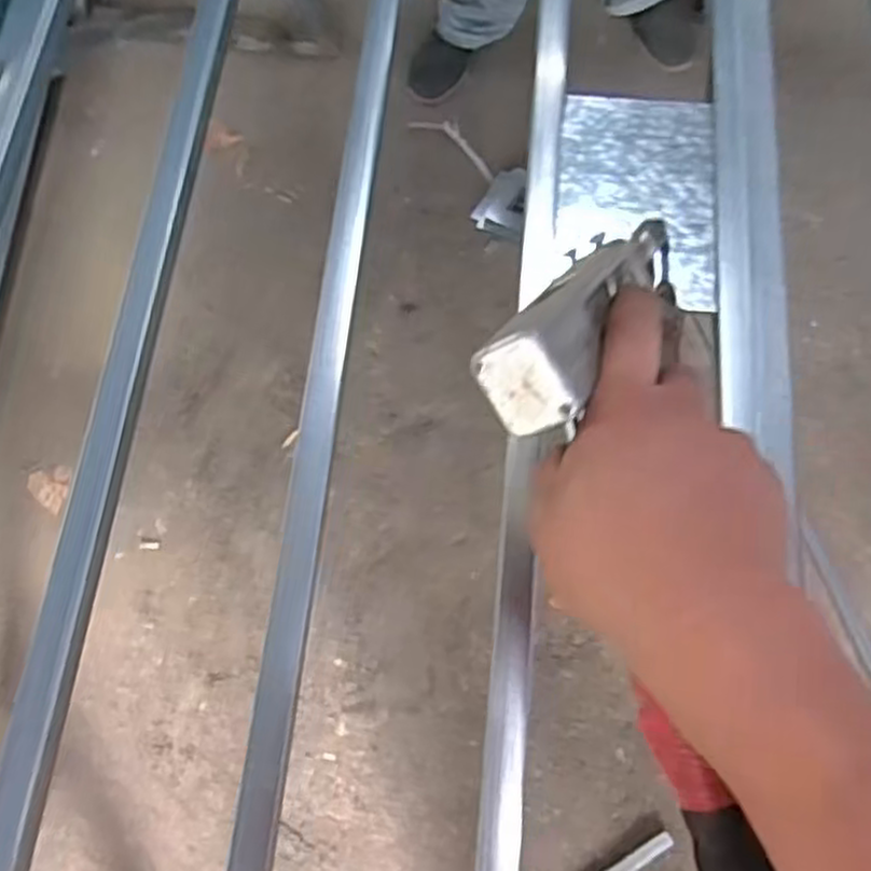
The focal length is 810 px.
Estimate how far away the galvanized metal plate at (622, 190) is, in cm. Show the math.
Edges: (687, 101), (688, 311)
Actual span ≈ 13.7 cm
Apparent span = √((688 - 687)² + (311 - 101)²) = 210 px
Depth = focal length · actual span / apparent span = 810 · 13.7 / 210 = 52.8 cm
